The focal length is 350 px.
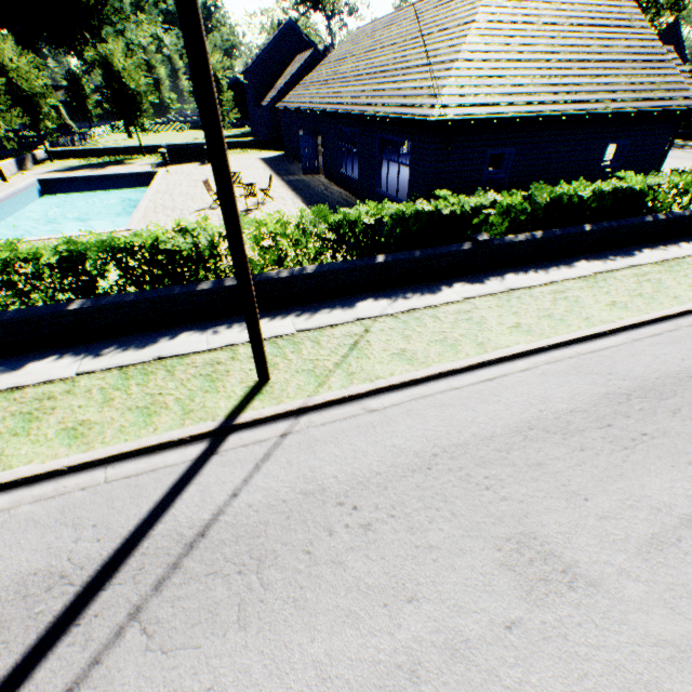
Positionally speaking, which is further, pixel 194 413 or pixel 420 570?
pixel 194 413

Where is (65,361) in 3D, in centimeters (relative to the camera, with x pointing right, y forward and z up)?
(-526, 649, -29)

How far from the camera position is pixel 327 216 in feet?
26.0

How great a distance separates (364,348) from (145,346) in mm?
4333

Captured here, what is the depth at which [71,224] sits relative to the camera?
2264 centimetres

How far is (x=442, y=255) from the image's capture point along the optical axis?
8.91 m

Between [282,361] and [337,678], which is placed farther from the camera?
[282,361]

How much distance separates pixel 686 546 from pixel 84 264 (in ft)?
34.0

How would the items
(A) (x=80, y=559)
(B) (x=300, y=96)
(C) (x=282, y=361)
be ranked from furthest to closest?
(B) (x=300, y=96)
(C) (x=282, y=361)
(A) (x=80, y=559)

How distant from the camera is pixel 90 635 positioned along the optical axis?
3.23m

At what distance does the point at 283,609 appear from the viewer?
11.0ft

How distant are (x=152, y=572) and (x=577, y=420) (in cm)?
590

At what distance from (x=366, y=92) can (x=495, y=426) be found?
15.6 metres

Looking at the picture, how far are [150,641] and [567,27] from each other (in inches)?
756

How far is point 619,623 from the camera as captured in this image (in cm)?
322

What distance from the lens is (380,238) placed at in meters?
8.91

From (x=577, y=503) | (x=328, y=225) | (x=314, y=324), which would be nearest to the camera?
(x=577, y=503)

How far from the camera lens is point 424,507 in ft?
13.7

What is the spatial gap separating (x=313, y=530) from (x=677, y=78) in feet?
63.4

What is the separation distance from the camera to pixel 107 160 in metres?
29.4

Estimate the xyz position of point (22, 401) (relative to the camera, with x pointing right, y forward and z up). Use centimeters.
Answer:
(-527, 563, -91)

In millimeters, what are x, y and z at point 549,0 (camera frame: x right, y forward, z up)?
(7363, 12500, 12480)

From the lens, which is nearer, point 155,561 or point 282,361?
point 155,561
